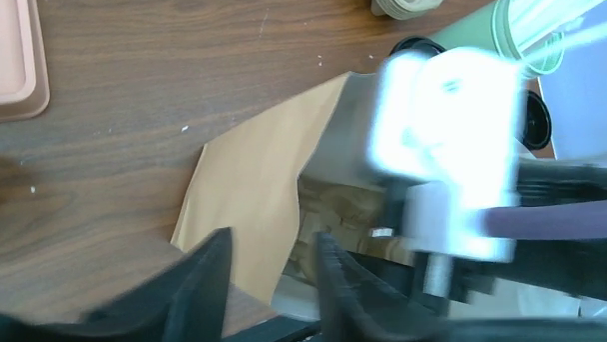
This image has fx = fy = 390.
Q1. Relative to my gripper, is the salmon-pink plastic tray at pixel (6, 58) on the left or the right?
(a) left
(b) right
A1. a

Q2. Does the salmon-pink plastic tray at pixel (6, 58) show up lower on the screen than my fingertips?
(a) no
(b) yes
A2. a

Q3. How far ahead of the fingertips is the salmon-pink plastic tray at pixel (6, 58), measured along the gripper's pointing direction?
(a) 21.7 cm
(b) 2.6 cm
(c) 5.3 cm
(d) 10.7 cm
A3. a

